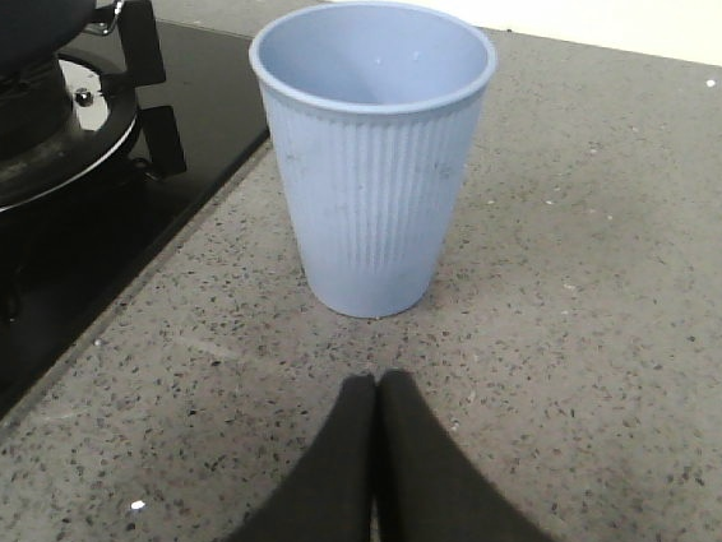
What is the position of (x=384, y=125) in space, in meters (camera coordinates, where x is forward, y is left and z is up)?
(0.185, -0.007, 0.043)

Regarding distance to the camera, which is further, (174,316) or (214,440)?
(174,316)

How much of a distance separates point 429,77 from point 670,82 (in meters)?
0.255

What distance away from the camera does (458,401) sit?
23.3 centimetres

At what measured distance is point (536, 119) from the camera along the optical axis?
38.1 centimetres

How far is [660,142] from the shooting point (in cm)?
36.3

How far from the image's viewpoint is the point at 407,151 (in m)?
0.193

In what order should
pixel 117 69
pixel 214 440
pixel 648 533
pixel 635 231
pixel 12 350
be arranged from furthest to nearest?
pixel 117 69 → pixel 635 231 → pixel 12 350 → pixel 214 440 → pixel 648 533

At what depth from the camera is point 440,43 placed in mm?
233

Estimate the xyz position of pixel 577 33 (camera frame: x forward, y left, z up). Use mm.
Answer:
(455, -160, 176)

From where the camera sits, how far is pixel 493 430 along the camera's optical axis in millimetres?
224

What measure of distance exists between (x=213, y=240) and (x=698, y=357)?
0.216m

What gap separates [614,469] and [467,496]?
0.534 feet

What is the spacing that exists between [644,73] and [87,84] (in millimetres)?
360

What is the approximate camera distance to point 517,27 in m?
0.468

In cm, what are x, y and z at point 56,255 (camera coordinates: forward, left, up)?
(28.2, 13.4, 0.7)

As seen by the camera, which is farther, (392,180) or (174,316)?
(174,316)

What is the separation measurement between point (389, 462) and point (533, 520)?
0.133m

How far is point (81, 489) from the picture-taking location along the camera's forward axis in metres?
0.209

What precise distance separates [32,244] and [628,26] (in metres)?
0.404

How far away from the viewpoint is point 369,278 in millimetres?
239

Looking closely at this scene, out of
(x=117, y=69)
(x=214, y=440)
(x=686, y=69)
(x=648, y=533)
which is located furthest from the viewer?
(x=686, y=69)

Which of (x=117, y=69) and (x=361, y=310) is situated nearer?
(x=361, y=310)
